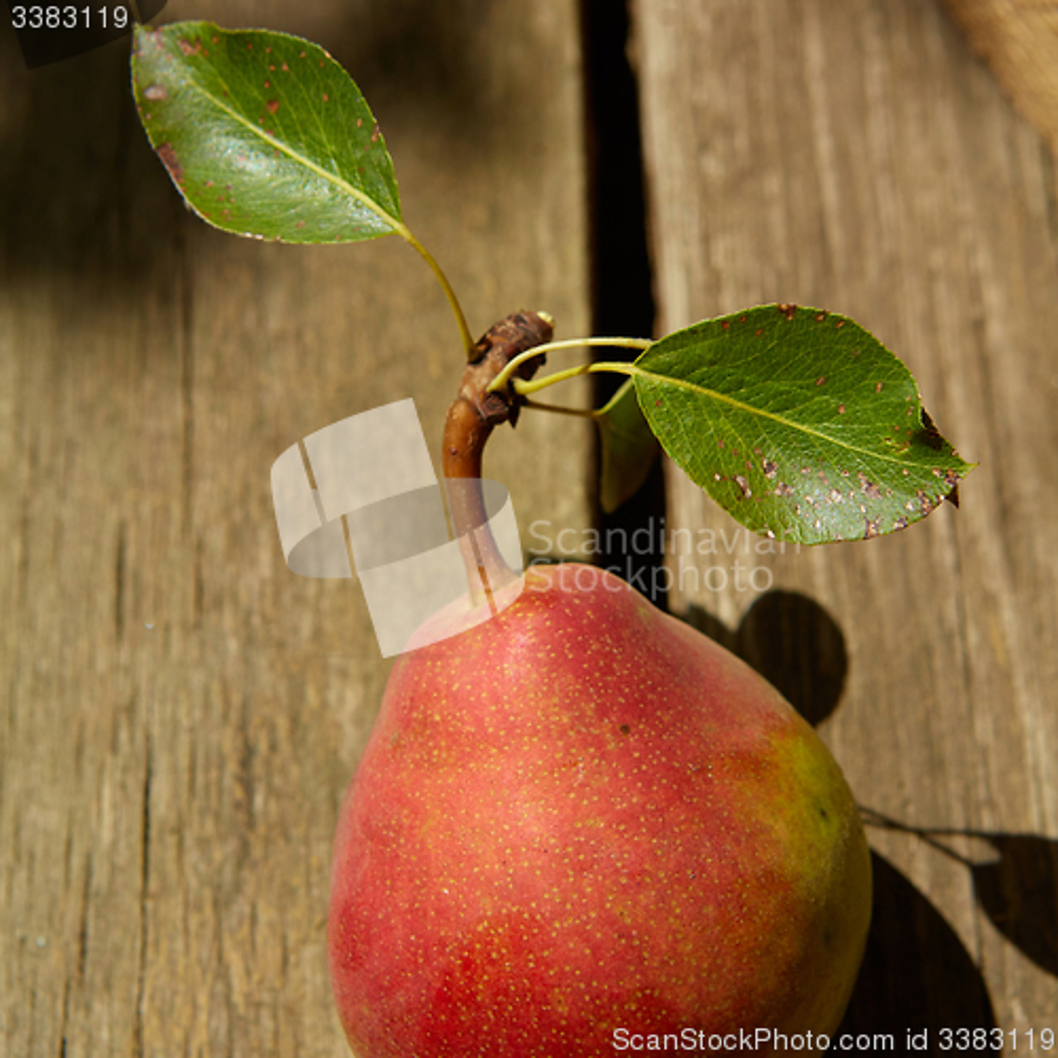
The brown stem near (x=475, y=436) and the spot at (x=712, y=394): distance? Tell me briefly. Around 3.5 cm.
Range to the brown stem near (x=475, y=436)? Tell me briefly. Its depth is about 18.9 cm.
what is distance of the green leaf near (x=798, y=424) to the camera
Tell me briefly. I'd estimate 16.9 cm.
In this picture, how far from the camera is the red pear near (x=591, y=845)? Tell me briefly. About 17.1 cm.
Estimate how far from the lens the spot at (x=686, y=403) is. Tell me briefly. The spot at (x=686, y=403) sits about 17.3 cm away.
Between the spot at (x=712, y=394) and the spot at (x=295, y=337), which is at greater depth? Tell me briefly. The spot at (x=295, y=337) lies farther out.
the spot at (x=678, y=536) further than 53 cm from cam
True or false? false
